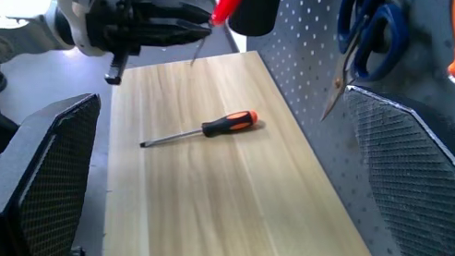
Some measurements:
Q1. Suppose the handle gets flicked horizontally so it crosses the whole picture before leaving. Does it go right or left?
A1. Left.

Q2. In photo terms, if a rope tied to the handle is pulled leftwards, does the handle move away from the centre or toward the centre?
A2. Toward the centre.

